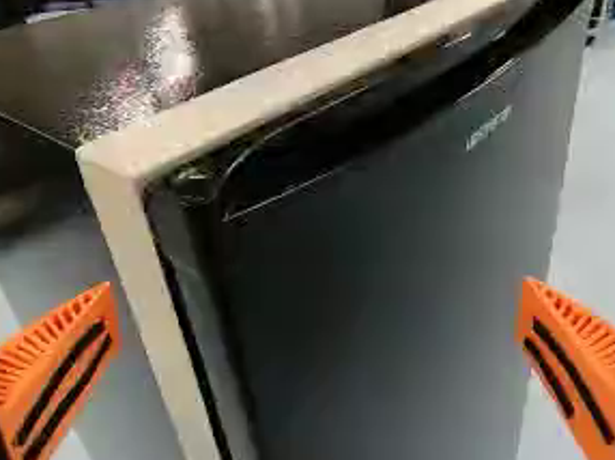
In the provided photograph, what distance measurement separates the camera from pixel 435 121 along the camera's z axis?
0.281 m

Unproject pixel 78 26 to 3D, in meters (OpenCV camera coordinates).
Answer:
(-0.196, -0.175, 0.429)

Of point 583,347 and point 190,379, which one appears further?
point 190,379

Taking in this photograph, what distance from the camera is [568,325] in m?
0.150

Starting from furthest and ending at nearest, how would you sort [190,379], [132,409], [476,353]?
[476,353] > [132,409] > [190,379]

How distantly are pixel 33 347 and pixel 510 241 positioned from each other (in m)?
0.406

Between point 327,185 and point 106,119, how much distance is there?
0.377 ft

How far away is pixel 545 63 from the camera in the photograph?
387mm

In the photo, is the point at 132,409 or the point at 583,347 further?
the point at 132,409

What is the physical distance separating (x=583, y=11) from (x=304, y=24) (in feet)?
0.849

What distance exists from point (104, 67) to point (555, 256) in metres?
1.261

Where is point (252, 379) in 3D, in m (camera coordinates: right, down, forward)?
(-0.024, 0.066, 0.237)

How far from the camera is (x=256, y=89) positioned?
10.24 inches

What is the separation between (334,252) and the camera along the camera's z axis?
249 millimetres

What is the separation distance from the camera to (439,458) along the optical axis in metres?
0.490

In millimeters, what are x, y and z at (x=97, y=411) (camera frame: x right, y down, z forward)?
(-199, 171, 509)

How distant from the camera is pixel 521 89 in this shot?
14.31 inches

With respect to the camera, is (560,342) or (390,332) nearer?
(560,342)

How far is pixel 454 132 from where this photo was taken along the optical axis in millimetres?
303

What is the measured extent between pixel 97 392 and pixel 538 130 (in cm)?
44.1

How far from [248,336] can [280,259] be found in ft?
0.117

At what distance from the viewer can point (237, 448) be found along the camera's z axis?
27.1 centimetres

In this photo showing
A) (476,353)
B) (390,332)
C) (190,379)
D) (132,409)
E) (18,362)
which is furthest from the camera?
(476,353)
